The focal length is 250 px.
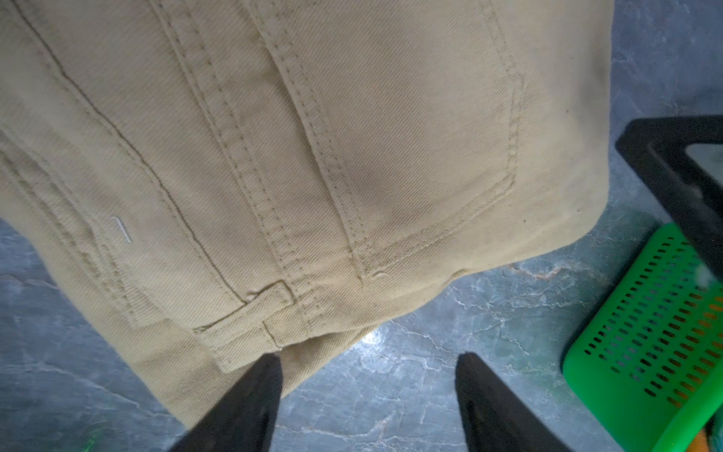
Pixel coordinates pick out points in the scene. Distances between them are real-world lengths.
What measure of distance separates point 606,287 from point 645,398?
0.100 metres

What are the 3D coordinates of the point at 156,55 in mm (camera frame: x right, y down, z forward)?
(-77, -59, 95)

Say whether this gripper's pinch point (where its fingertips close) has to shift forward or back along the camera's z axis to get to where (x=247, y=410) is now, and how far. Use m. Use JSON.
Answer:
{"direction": "back", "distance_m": 0.025}

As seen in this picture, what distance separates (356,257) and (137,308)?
0.347 ft

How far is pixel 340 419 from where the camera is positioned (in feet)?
0.661

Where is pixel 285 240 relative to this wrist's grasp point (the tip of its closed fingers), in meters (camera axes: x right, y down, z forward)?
(-0.038, -0.042, 0.032)

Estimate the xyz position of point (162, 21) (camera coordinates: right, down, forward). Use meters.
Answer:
(-0.074, -0.069, 0.093)

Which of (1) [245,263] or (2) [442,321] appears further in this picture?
(2) [442,321]

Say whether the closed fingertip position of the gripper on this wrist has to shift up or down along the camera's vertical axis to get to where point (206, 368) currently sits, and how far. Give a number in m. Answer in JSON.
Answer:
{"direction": "down", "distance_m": 0.028}

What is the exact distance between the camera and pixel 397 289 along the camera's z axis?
14.8cm

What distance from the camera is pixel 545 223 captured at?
0.541ft

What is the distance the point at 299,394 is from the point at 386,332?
7.6 cm

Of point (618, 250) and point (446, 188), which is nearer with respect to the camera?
point (446, 188)

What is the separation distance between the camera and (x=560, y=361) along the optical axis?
0.275 meters

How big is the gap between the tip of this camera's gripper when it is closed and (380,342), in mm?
107

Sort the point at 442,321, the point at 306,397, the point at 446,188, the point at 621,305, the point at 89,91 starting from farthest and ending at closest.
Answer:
1. the point at 621,305
2. the point at 442,321
3. the point at 306,397
4. the point at 446,188
5. the point at 89,91

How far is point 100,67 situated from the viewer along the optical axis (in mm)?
91

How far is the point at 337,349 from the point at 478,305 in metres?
0.131

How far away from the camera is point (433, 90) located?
12.3 cm

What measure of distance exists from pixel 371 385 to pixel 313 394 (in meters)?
0.046

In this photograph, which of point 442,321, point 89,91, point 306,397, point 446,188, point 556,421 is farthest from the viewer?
point 556,421

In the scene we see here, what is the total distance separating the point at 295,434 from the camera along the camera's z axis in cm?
19.2

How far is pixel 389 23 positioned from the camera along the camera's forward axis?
112mm

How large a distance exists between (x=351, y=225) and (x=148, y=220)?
8.9 cm

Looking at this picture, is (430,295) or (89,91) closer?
(89,91)

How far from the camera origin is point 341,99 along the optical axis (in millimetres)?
115

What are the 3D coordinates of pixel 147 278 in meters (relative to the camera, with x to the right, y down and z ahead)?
(-0.096, 0.023, 0.113)
